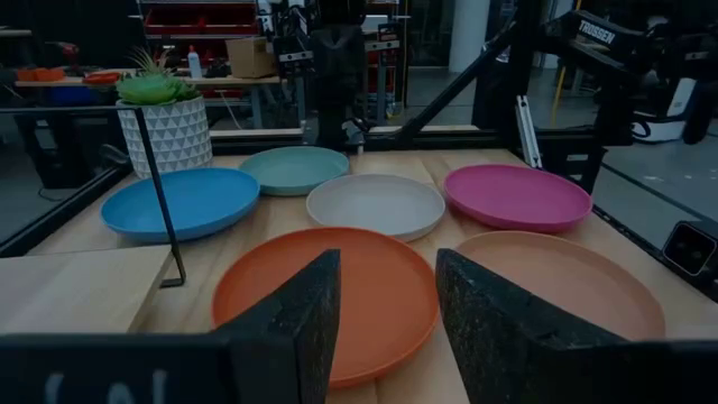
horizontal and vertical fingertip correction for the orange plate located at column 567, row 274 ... Right 20.4 centimeters and down 14.2 centimeters
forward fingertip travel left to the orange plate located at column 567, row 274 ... 23.5 centimeters
